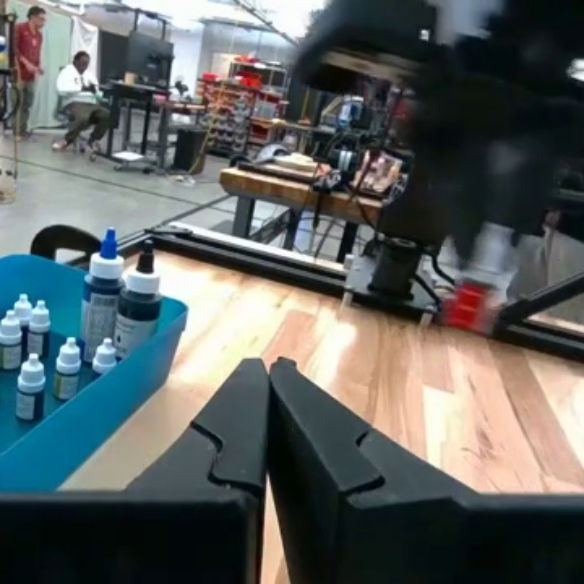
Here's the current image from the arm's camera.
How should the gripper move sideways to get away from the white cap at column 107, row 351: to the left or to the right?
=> Right
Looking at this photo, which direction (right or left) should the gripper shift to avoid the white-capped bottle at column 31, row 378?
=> Right
